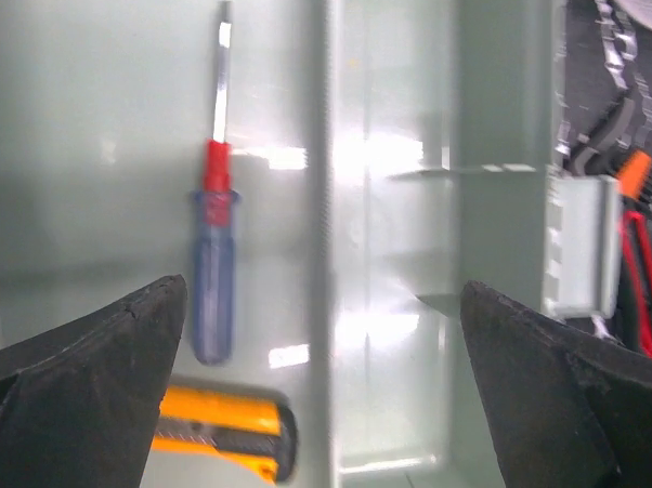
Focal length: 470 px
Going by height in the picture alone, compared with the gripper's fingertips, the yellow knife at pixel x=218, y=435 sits lower.
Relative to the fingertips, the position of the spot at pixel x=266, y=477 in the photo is lower.
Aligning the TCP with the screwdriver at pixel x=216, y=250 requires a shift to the left.
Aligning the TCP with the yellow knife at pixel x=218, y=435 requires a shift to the left.
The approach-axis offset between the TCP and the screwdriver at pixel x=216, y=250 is 4.7 cm.
